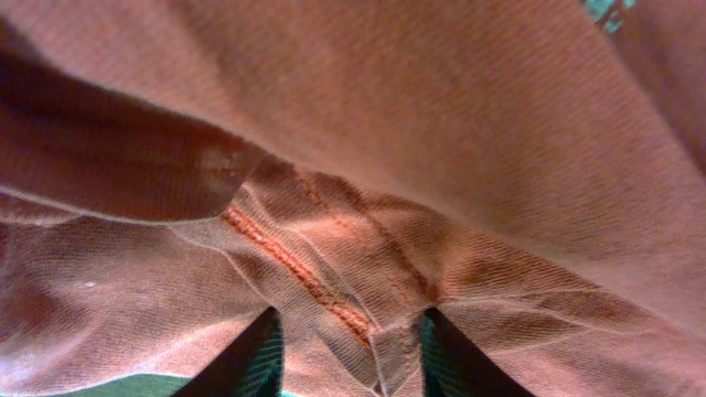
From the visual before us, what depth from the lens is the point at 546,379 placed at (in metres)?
0.11

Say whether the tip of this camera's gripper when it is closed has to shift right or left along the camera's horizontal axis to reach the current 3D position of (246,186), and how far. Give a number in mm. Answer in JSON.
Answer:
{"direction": "left", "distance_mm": 21}

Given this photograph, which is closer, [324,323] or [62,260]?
[62,260]

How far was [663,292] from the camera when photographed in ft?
0.19

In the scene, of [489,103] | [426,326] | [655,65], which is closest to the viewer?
[489,103]

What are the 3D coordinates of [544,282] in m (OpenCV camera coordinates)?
(0.046, 0.020, 0.086)

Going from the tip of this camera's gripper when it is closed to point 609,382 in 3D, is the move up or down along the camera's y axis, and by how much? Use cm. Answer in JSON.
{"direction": "down", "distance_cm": 2.2}

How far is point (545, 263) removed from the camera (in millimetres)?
85

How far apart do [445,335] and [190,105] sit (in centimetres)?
6.4

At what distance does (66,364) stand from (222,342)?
3.4cm

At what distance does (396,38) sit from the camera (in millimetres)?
37

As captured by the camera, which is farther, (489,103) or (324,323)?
(324,323)

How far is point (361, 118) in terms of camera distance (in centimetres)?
4.0

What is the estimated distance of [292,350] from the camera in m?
0.10

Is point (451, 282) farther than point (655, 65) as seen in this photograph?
Yes

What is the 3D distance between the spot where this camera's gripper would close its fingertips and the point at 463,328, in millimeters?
31

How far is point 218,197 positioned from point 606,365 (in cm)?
12.0

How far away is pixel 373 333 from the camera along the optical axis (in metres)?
0.10

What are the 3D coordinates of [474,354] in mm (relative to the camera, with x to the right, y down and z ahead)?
(23, 29, 67)

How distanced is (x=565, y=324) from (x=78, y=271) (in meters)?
0.12

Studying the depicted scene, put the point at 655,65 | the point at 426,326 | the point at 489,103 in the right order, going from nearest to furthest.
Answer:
the point at 489,103
the point at 655,65
the point at 426,326

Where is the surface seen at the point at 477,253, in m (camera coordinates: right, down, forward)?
(0.029, 0.013, 0.085)

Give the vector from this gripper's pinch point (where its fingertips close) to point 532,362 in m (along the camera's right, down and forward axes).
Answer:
(0.054, 0.014, 0.010)

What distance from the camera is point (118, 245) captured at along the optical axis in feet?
0.25

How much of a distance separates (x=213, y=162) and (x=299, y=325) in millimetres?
54

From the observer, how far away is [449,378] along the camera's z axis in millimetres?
68

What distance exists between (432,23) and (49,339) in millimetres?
93
